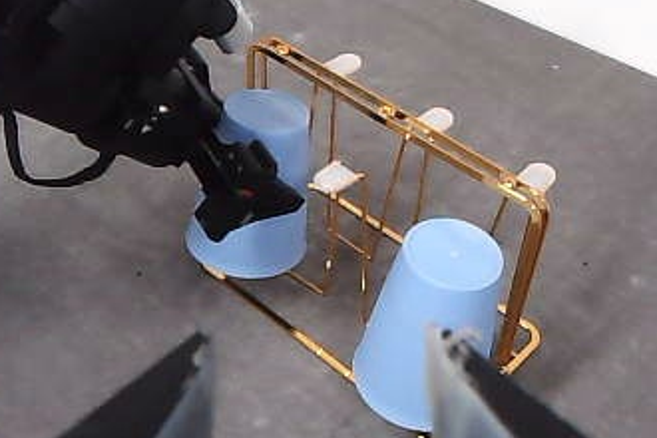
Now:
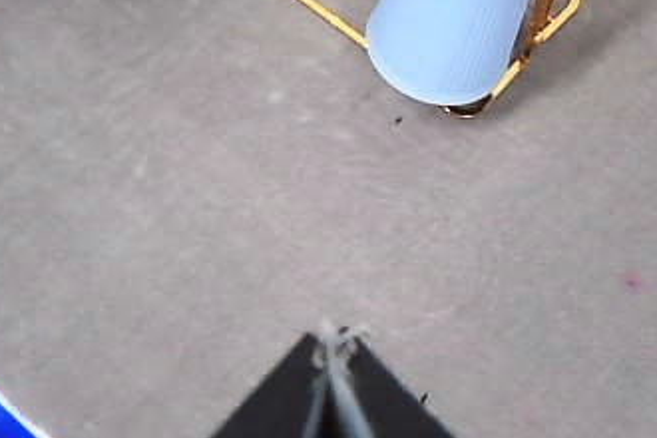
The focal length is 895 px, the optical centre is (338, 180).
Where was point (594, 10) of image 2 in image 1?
[553, 347]
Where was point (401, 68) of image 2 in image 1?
[376, 398]
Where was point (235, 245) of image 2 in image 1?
out of view
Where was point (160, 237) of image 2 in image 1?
out of view
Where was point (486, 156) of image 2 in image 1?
out of view
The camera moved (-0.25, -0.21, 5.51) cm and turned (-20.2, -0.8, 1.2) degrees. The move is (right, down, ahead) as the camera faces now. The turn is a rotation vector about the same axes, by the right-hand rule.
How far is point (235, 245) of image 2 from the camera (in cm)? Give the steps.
Match in image 1: out of view, so can't triangulate
Estimated depth ≈ 48.2 cm
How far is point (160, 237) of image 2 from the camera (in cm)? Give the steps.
Match in image 1: out of view, so can't triangulate
Estimated depth ≈ 48.1 cm
